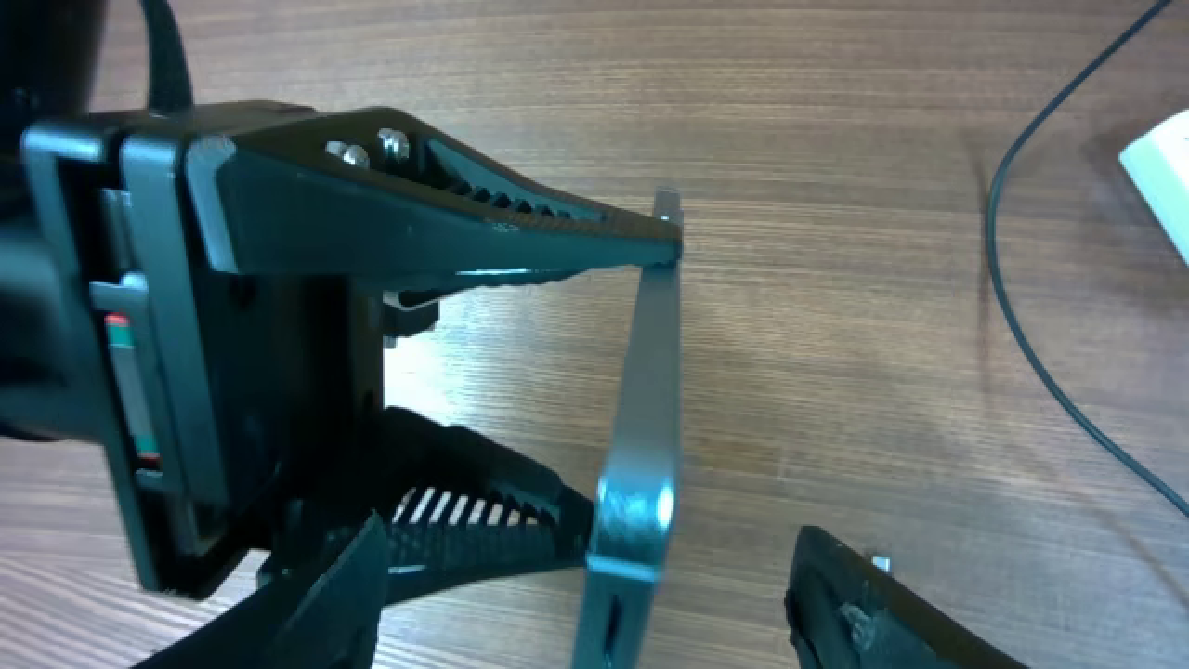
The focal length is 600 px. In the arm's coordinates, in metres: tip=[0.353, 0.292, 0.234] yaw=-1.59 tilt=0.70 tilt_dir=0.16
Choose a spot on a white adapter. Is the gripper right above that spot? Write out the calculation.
White adapter: at (1154, 158)
Spot straight below the gripper: (655, 512)
Gap right in the image: about 0.261 m
Gap up in the image: about 0.178 m
Image right, in the arm's axes = (cos(yaw), sin(yaw)) = (cos(-1.59), sin(-1.59)) = (-0.019, -1.000)
Image up, in the arm's axes = (-sin(yaw), cos(yaw)) = (1.000, -0.019)
Move = gap right * image right + gap up * image up = 0.261 * (-0.019, -1.000) + 0.178 * (1.000, -0.019) = (0.173, -0.264) m
New position = tip + move = (0.353, 0.292) + (0.173, -0.264) = (0.526, 0.028) m
Distance to move = sqrt(0.173^2 + (-0.264)^2) = 0.316 m
Lined up (within 0.02 m)? 0.316 >= 0.02, so no
